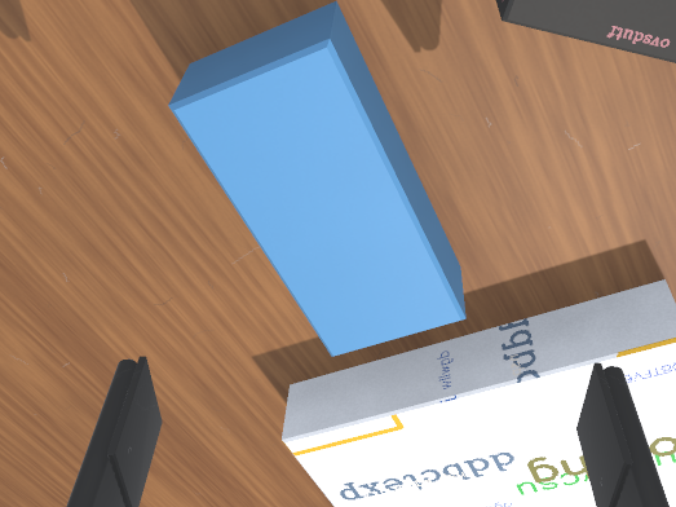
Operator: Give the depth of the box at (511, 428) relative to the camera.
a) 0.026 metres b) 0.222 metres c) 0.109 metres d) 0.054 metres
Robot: b) 0.222 metres
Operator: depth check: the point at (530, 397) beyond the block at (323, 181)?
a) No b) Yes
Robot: b) Yes
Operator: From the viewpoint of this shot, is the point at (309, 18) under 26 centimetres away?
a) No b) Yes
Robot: b) Yes
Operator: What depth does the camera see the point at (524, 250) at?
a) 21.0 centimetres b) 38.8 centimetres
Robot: a) 21.0 centimetres
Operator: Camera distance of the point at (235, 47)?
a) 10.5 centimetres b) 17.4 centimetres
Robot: b) 17.4 centimetres
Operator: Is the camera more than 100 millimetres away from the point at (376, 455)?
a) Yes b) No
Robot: a) Yes
